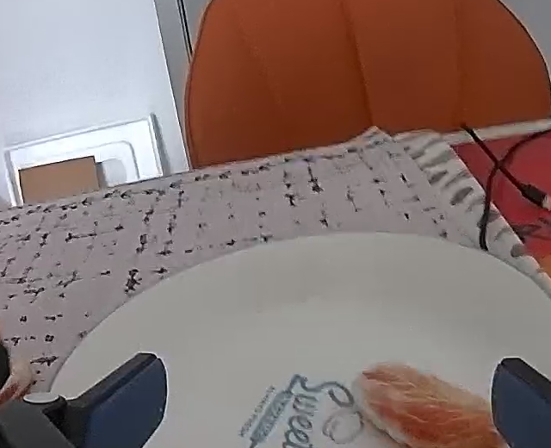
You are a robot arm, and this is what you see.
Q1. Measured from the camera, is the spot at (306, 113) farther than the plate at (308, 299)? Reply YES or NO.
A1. YES

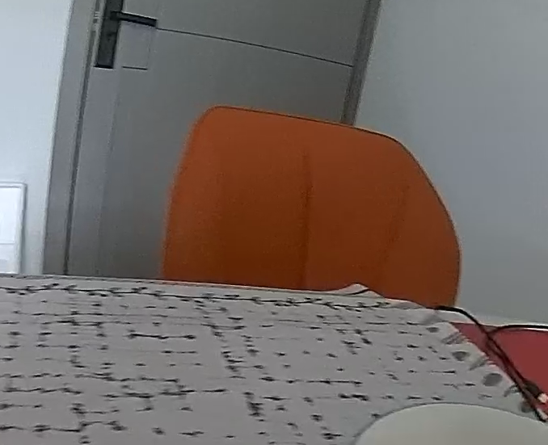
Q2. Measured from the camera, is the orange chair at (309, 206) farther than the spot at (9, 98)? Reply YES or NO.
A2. NO

